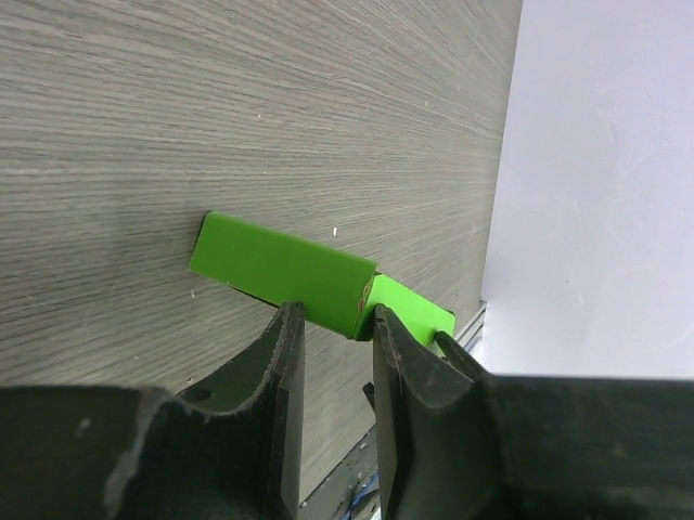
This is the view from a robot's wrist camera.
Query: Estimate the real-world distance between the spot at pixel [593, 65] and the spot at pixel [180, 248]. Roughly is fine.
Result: 72 cm
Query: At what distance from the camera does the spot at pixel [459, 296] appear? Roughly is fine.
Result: 60 cm
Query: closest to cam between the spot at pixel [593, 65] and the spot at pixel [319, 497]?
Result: the spot at pixel [319, 497]
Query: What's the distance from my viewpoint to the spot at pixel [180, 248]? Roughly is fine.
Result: 17 cm
